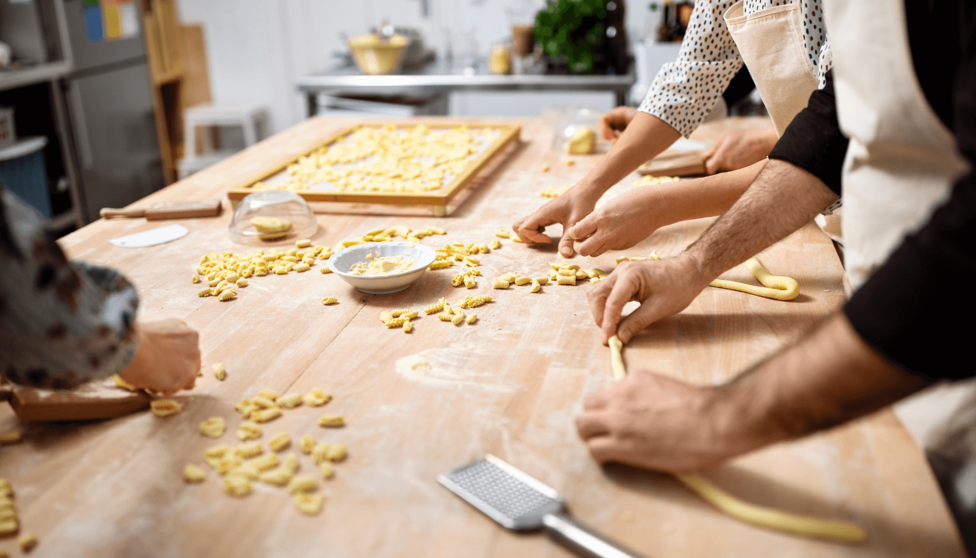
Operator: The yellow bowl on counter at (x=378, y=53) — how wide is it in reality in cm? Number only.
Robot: 20
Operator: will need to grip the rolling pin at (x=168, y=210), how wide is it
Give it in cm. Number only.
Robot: 3
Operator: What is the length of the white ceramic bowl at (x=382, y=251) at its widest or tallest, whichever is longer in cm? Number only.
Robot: 16
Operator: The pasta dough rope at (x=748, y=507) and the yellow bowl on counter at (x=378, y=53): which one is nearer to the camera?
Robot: pasta dough rope
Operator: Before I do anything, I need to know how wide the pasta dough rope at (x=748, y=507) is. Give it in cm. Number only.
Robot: 2
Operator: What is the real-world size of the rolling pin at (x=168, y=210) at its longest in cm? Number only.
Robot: 23
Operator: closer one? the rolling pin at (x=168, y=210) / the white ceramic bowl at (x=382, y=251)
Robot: white ceramic bowl
